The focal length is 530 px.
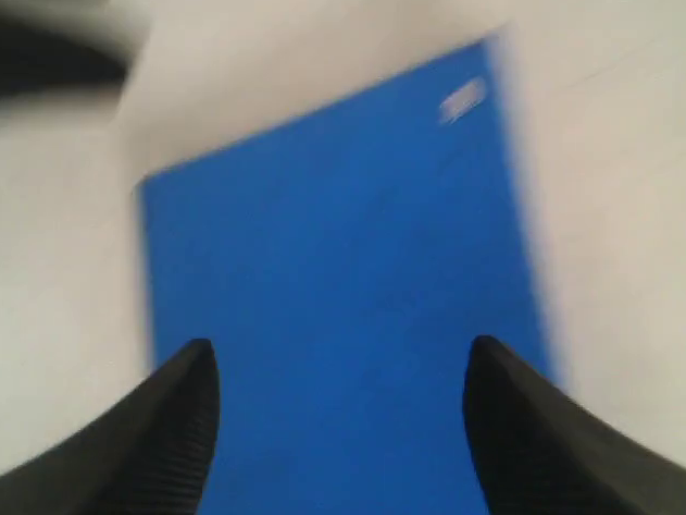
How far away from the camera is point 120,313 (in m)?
0.24

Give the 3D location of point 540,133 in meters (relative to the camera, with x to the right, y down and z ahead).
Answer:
(0.070, -0.044, 0.190)

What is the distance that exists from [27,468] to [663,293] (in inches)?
6.99

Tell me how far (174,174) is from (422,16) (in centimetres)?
12.4

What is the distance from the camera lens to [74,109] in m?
0.26

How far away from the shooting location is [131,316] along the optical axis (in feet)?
0.78

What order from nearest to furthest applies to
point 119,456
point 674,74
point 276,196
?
1. point 119,456
2. point 674,74
3. point 276,196

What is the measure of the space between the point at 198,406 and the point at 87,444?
0.03m

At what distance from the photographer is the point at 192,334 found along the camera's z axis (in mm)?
226

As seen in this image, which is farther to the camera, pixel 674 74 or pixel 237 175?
pixel 237 175

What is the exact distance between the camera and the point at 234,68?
0.759 ft

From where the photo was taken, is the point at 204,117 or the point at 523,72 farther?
the point at 204,117

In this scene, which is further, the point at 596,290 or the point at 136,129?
the point at 136,129

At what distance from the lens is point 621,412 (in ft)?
0.58

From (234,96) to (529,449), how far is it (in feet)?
0.63

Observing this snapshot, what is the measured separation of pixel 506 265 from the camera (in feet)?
0.62

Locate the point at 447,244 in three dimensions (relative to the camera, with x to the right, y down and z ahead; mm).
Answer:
(38, -5, 196)

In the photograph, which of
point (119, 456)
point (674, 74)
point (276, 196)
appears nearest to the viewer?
point (119, 456)

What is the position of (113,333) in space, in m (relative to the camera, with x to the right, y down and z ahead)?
(-0.101, 0.033, 0.239)

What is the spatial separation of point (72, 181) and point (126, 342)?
8.3 centimetres

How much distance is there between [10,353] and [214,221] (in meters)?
0.12

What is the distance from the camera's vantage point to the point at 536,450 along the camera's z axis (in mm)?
80

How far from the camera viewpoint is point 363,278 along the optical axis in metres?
0.20
